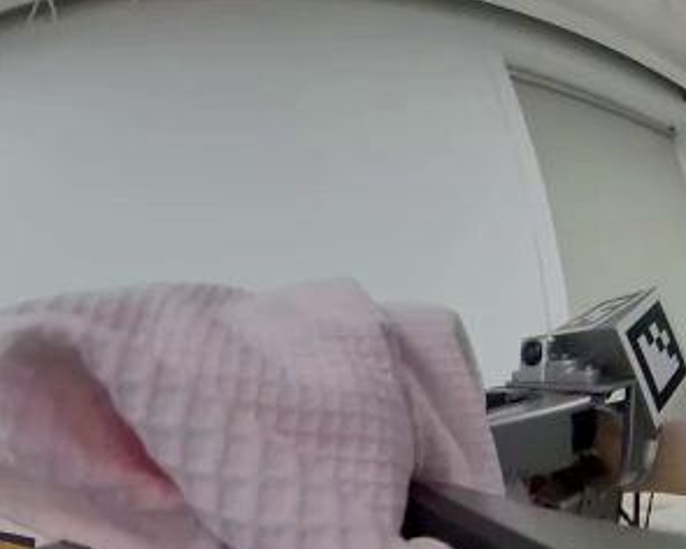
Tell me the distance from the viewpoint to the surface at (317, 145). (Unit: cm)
113.0 cm

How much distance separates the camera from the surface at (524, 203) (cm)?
119.4 cm

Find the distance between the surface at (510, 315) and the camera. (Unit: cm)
102.3 cm

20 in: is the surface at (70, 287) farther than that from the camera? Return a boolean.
true

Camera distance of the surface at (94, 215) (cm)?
94.0 cm

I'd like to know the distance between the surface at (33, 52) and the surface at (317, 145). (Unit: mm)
1423 mm

